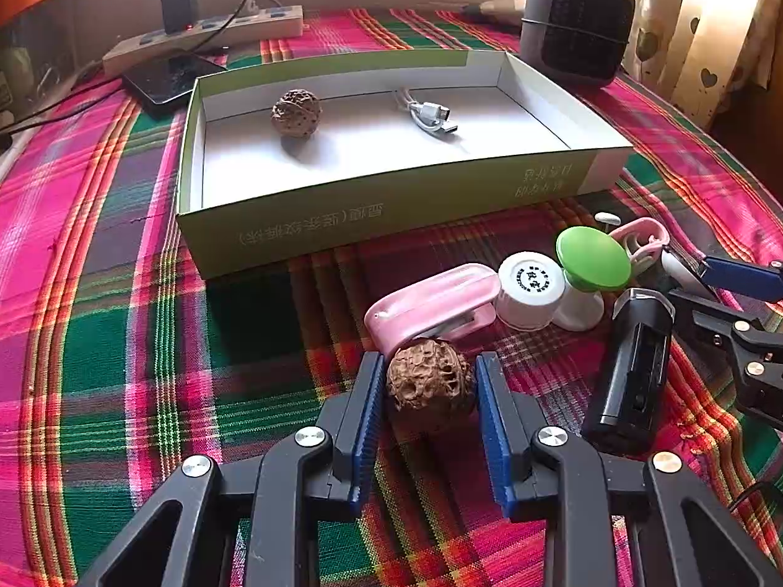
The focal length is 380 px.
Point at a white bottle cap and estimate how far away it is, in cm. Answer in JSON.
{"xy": [530, 278], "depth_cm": 14.1}
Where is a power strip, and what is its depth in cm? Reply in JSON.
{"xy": [279, 21], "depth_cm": 33.9}
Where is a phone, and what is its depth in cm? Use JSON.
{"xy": [162, 83], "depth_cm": 24.4}
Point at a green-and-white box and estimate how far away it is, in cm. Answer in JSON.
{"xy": [259, 220], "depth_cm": 13.2}
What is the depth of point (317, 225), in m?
0.147
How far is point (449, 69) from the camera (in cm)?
27.1
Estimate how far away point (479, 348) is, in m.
0.140
